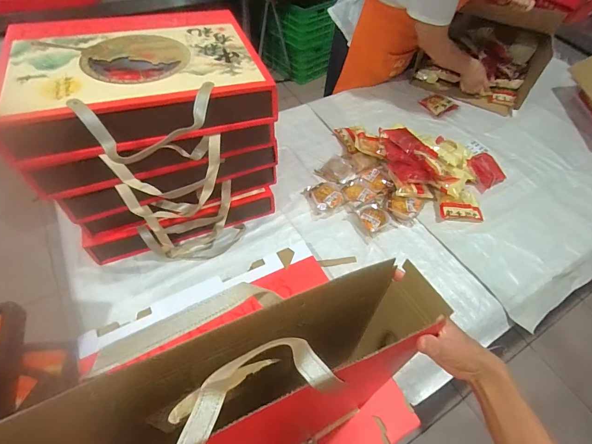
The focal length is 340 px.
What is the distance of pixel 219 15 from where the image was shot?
865mm

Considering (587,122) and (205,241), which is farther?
(587,122)

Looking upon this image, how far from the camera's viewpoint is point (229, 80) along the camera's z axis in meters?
0.649

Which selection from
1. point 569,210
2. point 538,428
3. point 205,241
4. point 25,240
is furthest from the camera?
point 25,240

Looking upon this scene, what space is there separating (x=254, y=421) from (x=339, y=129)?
925mm

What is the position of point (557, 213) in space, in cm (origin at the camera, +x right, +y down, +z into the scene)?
(83.1, -2.5, 104.3)

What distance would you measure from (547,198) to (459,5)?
69.1 centimetres

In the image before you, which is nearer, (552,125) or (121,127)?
(121,127)

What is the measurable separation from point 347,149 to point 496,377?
34.99 inches

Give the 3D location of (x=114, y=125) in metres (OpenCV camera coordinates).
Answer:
(-0.311, -0.166, 0.607)

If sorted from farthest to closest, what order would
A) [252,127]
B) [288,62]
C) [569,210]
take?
1. [288,62]
2. [569,210]
3. [252,127]

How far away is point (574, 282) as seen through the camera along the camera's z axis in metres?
0.920

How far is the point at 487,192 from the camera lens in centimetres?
106.5

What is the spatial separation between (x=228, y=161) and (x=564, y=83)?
1559mm

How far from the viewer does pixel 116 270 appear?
854 millimetres

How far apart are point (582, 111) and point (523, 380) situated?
117.8 cm

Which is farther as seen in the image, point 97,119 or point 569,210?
point 569,210

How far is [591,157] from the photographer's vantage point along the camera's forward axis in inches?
44.95

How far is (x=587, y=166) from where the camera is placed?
44.65 inches

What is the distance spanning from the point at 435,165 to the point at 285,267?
51.9 cm

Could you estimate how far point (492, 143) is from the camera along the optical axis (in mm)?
1215

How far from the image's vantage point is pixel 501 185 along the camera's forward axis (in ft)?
3.566

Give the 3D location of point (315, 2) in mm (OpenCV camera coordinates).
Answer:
(137, -1485, 2312)
